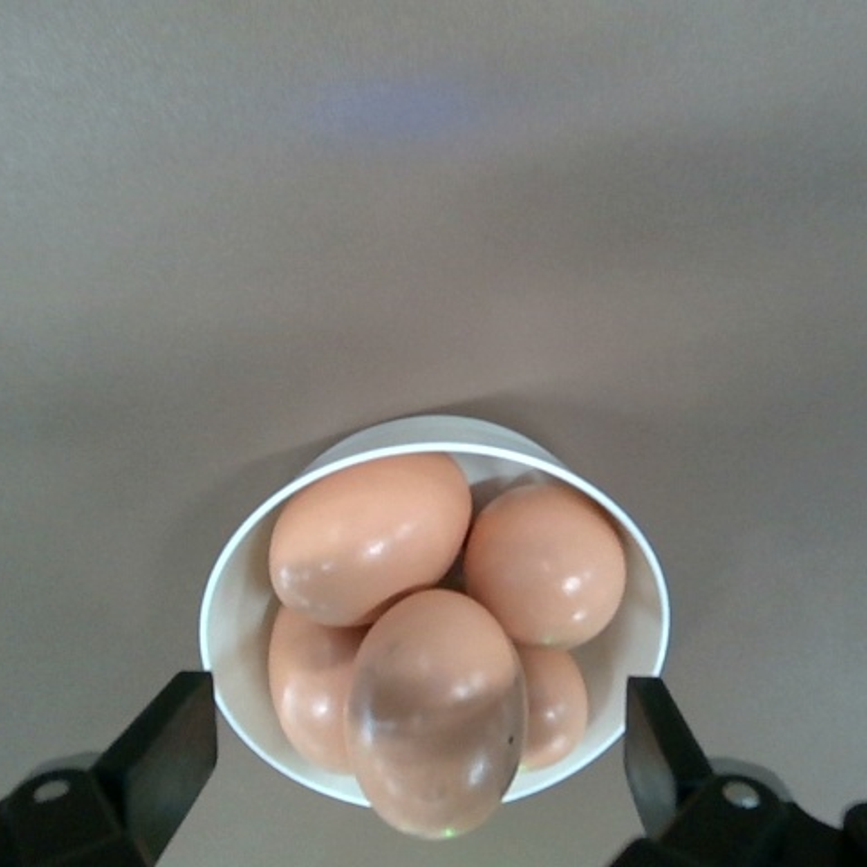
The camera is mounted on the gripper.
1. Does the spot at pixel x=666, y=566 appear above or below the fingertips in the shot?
above
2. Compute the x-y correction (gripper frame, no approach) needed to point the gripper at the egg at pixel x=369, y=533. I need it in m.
left: 0.013 m / up: 0.037 m
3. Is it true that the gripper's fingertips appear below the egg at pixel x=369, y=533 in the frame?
yes
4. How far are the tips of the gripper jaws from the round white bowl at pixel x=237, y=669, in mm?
approximately 58 mm
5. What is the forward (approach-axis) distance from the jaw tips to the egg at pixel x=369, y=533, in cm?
approximately 0.5 cm
